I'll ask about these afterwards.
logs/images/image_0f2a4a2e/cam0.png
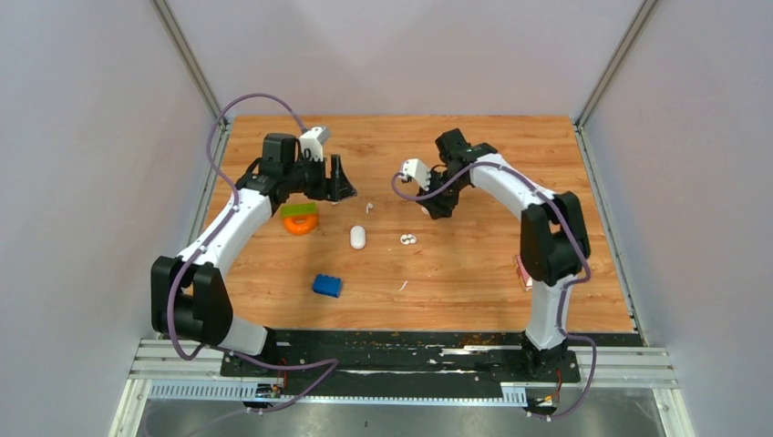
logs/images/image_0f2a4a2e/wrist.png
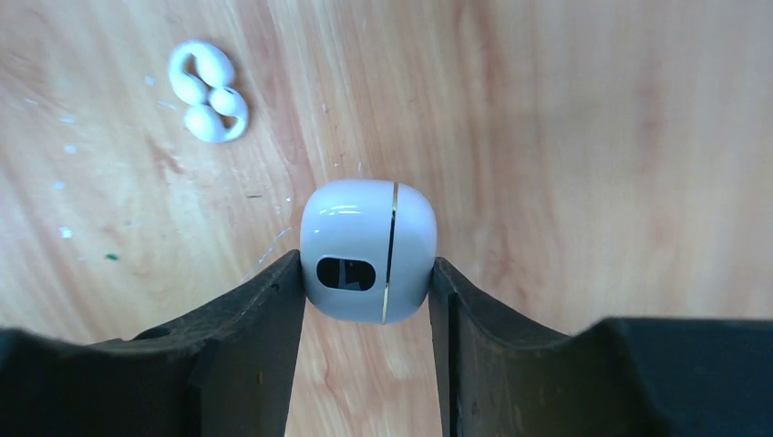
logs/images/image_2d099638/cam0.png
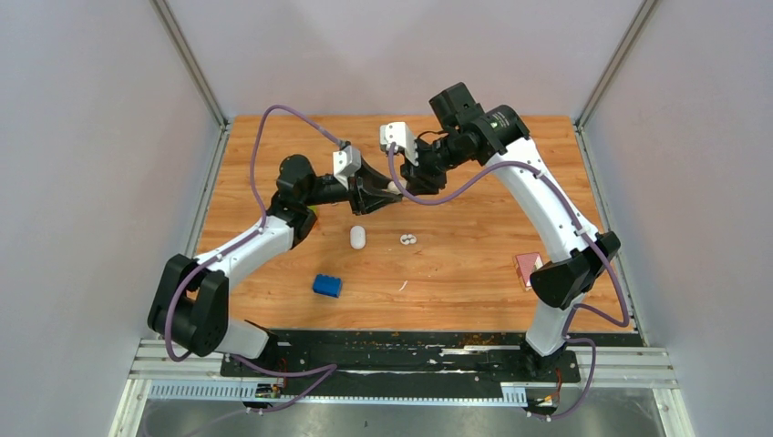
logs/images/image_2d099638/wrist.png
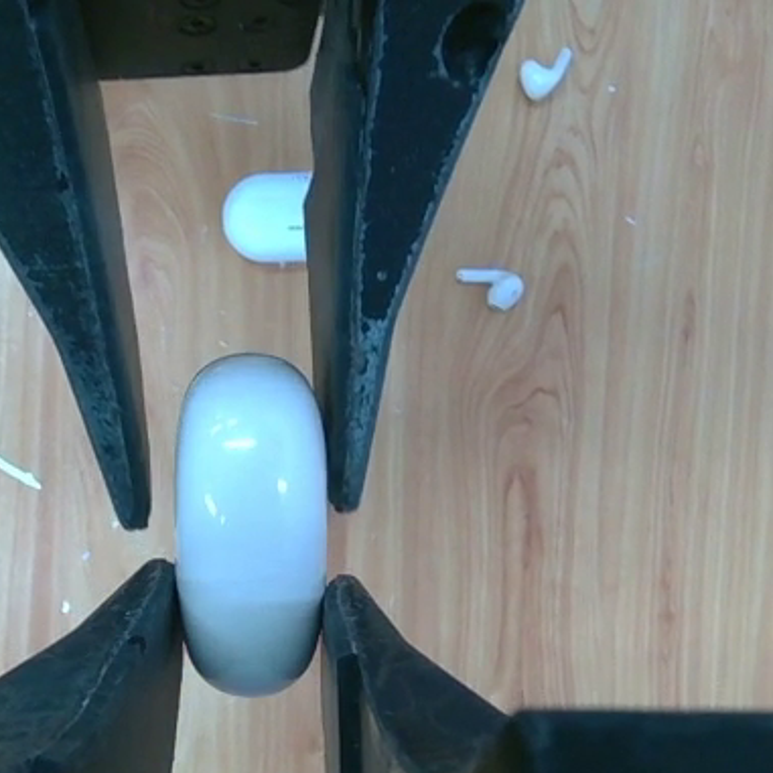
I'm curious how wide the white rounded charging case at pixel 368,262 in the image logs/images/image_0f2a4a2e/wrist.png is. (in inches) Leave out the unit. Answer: 1.7
